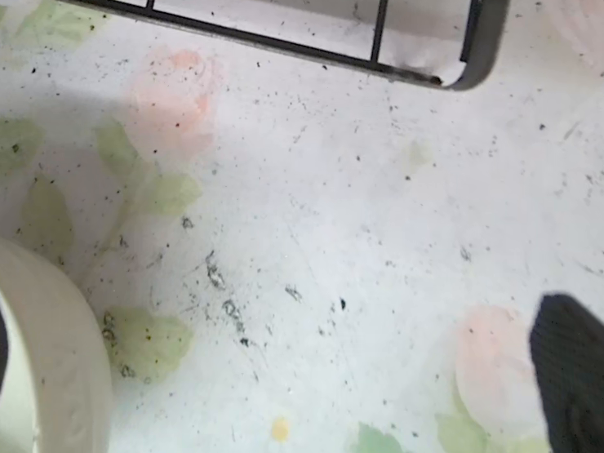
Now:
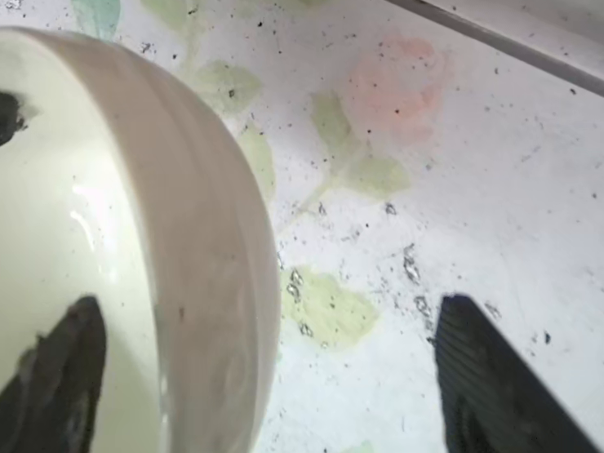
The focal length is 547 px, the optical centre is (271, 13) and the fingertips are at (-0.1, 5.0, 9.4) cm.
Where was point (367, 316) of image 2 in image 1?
[183, 337]
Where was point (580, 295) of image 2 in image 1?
[363, 253]
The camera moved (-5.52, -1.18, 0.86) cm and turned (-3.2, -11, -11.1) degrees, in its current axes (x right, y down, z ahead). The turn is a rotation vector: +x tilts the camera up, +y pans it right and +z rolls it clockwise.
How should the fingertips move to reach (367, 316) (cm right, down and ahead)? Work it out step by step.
Match in image 1: (183, 337)
Lens distortion: small
With the camera's turn undone = (183, 337) rotated by (3.2, 11, 11.1) degrees = (235, 279)
Parallax in x = 235 - 367 = -132 px
Pixels from centre = 235 - 271 = -36 px
Depth = (focal length * move right - pixels from centre * move ahead) / parallax = (547 * (-5.52) - (-36) * 0.86) / (-132) = (-3019.44 - (-30.96)) / (-132) = -2988.48 / (-132) = 22.6 cm
Right of the camera: about 4.0 cm
Down from the camera: about 11.6 cm
From the fingertips = (right, down, depth) - fingertips = (4.0, 11.6, 22.6) - (-0.1, 5.0, 9.4) = (4.1, 6.6, 13.2) cm
Would the fingertips close on that exact spot? no
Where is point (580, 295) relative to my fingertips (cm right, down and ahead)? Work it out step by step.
Match in image 1: (363, 253)
Lens distortion: small
With the camera's turn undone = (363, 253) rotated by (3.2, 11, 11.1) degrees = (424, 251)
Parallax in x = 424 - 580 = -156 px
Pixels from centre = 424 - 271 = 153 px
Depth = (focal length * move right - pixels from centre * move ahead) / parallax = (547 * (-5.52) - 153 * 0.86) / (-156) = (-3019.44 - 131.58) / (-156) = -3151.02 / (-156) = 20.2 cm
Right of the camera: about 11.5 cm
Down from the camera: about 9.7 cm
From the fingertips = (right, down, depth) - fingertips = (11.5, 9.7, 20.2) - (-0.1, 5.0, 9.4) = (11.6, 4.7, 10.8) cm
Would the fingertips close on that exact spot? no
